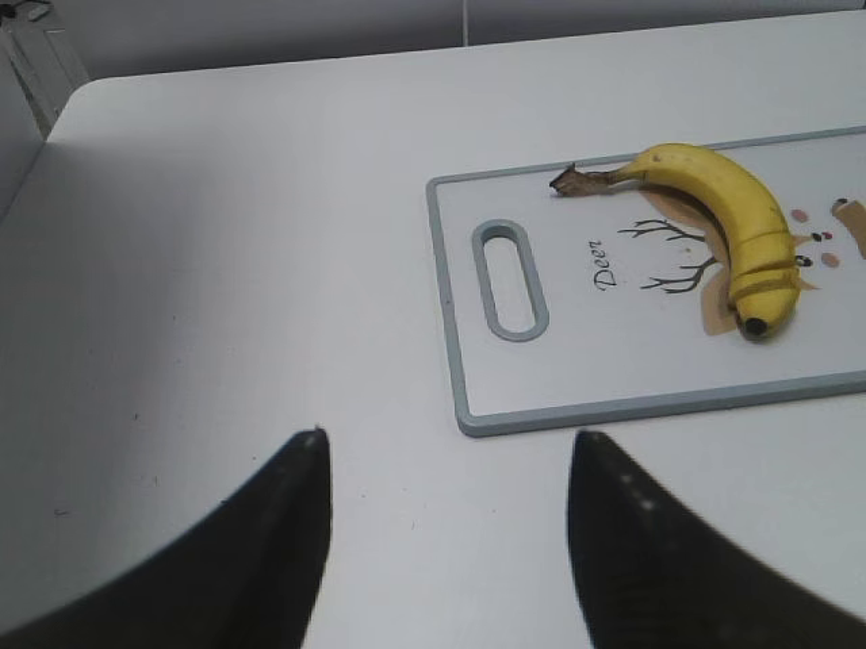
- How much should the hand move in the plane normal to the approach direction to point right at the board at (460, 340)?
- The in-plane displacement from the gripper axis to the board at (460, 340) amounts to 1.1 cm to the right and 9.8 cm down.
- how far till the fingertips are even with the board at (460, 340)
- About 28.8 cm.
